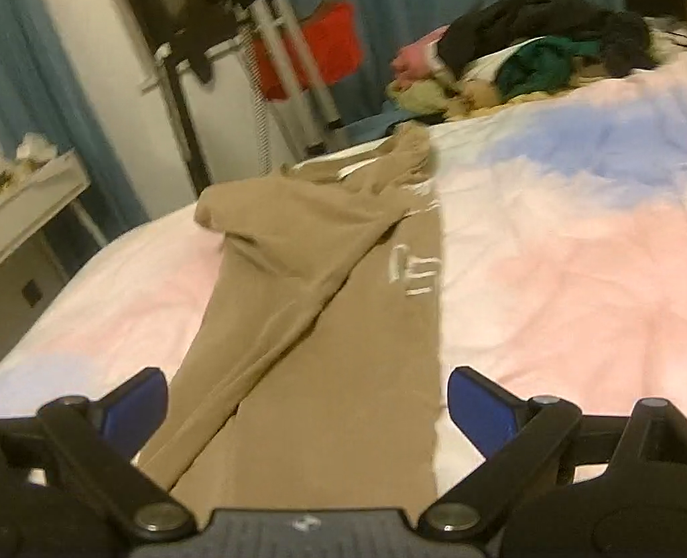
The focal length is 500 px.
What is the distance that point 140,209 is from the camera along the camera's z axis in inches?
76.44

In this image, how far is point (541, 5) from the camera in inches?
41.68

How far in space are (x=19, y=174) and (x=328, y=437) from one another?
1.79 meters

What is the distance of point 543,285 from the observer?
1.126 ft

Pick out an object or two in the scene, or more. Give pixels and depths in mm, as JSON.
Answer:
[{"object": "red box", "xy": [327, 40], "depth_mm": 1191}, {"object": "bed", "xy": [635, 256], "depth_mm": 330}, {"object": "tripod", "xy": [273, 27], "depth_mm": 1025}]

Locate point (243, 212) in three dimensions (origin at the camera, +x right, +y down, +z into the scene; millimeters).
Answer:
(-99, -66, 485)

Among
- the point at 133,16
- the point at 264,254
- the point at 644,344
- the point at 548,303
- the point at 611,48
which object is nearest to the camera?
the point at 644,344

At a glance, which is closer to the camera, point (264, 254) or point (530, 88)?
point (264, 254)

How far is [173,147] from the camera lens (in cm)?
182.7

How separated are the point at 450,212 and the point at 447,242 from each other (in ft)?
0.17

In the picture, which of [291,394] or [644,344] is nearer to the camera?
[644,344]

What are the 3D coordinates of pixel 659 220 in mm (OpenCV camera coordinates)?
(263, -45, 350)

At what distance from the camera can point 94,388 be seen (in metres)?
0.43

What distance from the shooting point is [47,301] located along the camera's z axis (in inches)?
72.78

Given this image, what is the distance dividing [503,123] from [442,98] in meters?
0.79

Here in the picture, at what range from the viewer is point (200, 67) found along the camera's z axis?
64.45 inches

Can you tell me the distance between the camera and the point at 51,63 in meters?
1.56

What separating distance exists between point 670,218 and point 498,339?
0.19 meters
